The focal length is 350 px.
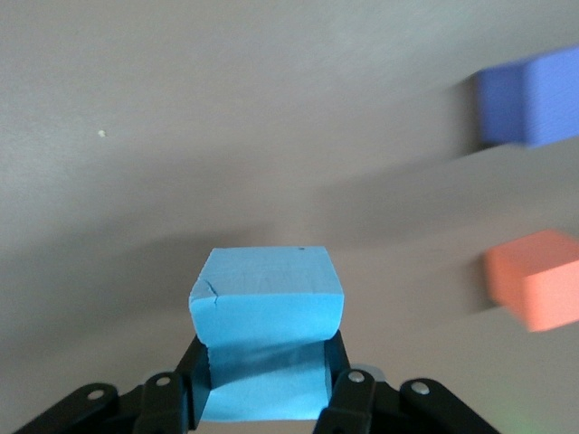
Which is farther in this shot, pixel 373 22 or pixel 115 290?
pixel 115 290

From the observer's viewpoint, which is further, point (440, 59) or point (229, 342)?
point (440, 59)

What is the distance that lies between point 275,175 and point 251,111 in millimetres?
56

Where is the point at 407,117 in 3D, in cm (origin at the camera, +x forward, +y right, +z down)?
(29.3, 9.7, -8.4)

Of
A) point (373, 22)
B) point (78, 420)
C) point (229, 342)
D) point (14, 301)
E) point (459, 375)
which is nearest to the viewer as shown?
point (78, 420)

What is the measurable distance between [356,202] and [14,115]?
28.0cm

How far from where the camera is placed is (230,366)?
14.4 centimetres

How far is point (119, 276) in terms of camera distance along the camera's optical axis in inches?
12.37

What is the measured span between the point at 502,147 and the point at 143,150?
1.012 feet

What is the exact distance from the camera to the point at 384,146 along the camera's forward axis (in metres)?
0.299

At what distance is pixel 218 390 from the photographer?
5.75 inches

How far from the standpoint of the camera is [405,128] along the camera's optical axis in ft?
0.970

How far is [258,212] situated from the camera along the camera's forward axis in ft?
1.009

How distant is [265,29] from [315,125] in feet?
0.265

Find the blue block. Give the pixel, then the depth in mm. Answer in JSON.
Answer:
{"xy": [267, 316], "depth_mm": 139}

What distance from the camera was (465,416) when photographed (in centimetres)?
9.3

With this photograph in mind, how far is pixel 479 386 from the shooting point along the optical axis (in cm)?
40.0

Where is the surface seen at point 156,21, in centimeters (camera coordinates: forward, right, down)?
(25.3, -9.9, -14.4)
